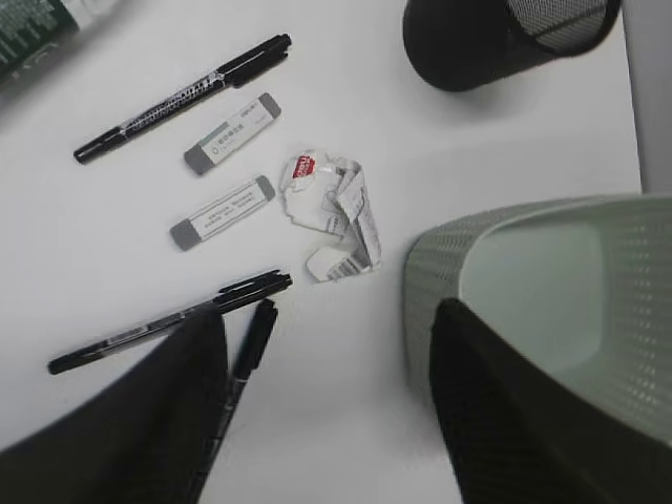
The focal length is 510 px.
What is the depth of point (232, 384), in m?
0.314
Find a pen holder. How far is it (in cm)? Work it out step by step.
Location: (465, 44)
Endpoints: (405, 45), (596, 45)
Size in pixels = 596 - 405 = 191 px
True size: about 11.7 cm
Distance from the camera = focal length * true size / size in pixels = 510 * 11.7 / 191 = 31.2 cm
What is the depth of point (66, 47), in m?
0.281
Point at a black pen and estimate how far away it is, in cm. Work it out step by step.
Location: (234, 74)
Endpoints: (78, 160), (291, 43)
Size in pixels = sqrt((291 - 78)^2 + (160 - 43)^2) = 243 px
True size: about 13.9 cm
Distance from the camera = focal length * true size / size in pixels = 510 * 13.9 / 243 = 29.2 cm
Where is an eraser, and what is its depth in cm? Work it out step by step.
Location: (236, 131)
Endpoints: (190, 167), (274, 102)
Size in pixels = sqrt((274 - 190)^2 + (167 - 102)^2) = 106 px
True size: about 6.4 cm
Distance from the camera = focal length * true size / size in pixels = 510 * 6.4 / 106 = 30.8 cm
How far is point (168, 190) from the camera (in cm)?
30.1
